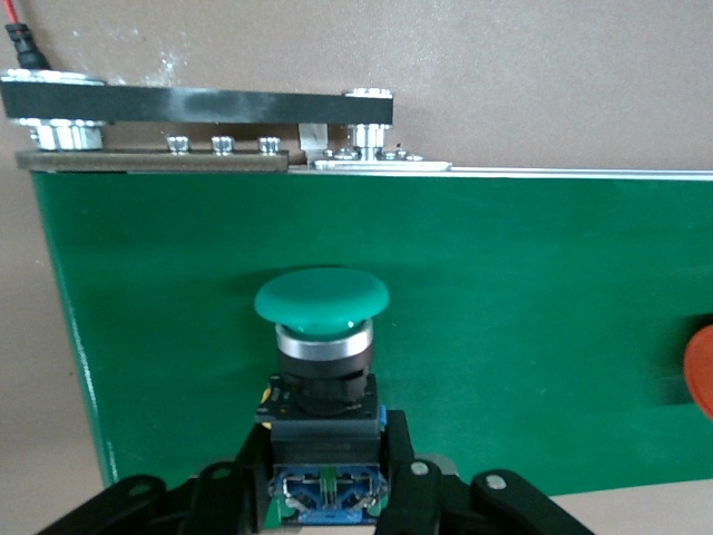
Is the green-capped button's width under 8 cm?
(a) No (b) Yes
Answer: b
